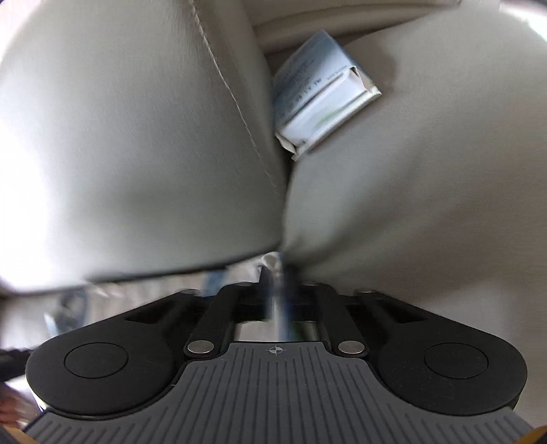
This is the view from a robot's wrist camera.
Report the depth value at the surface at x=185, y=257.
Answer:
It's about 19.3 cm away.
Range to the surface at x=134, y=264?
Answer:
Depth: 19.9 cm.
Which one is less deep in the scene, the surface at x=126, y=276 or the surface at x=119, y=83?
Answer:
Should be the surface at x=119, y=83.
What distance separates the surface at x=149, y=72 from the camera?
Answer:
That's 10.2 cm.
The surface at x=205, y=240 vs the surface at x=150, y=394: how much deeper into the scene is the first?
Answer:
I'd say 14.4 cm.
